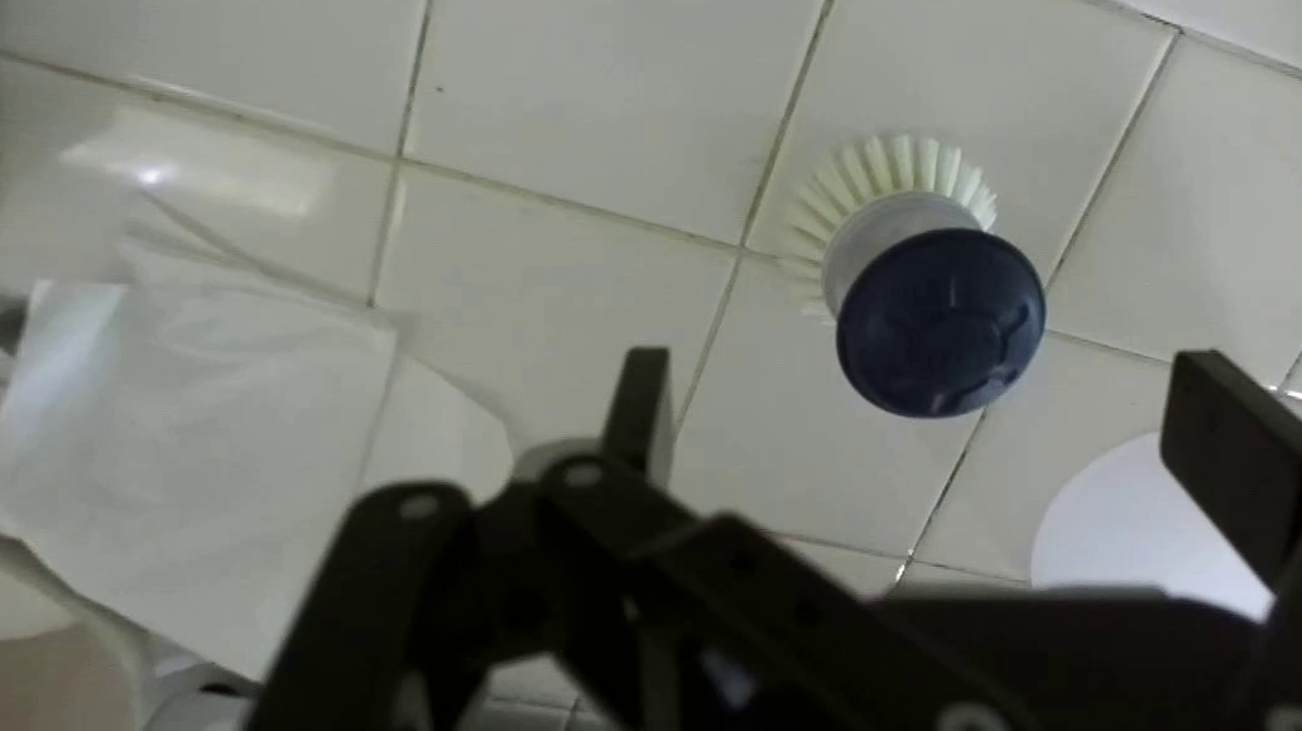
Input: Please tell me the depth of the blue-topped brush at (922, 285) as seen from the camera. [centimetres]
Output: 23.9
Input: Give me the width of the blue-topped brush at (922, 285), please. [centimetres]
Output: 4.7
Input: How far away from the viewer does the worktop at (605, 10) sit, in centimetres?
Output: 27.2
